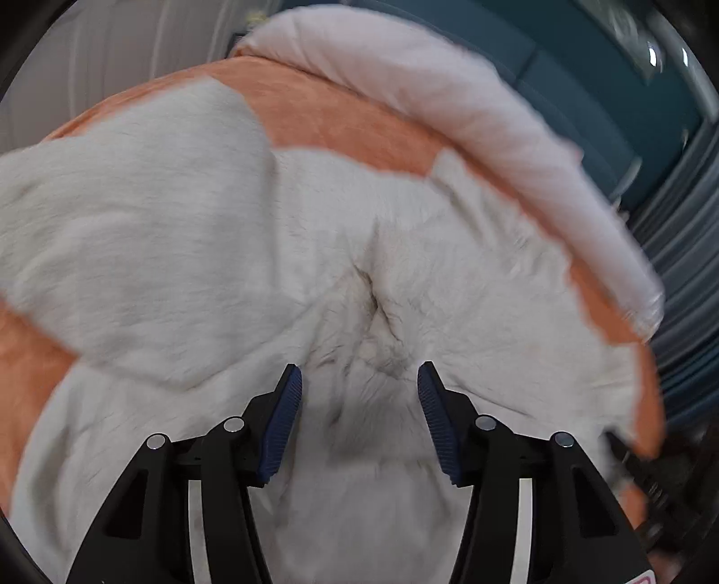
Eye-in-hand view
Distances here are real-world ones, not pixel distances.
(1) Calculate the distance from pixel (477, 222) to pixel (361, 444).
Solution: 24.3 cm
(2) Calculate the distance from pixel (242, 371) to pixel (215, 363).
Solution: 1.5 cm
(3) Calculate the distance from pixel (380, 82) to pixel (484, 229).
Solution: 47.8 cm
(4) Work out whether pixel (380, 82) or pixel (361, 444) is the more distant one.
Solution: pixel (380, 82)
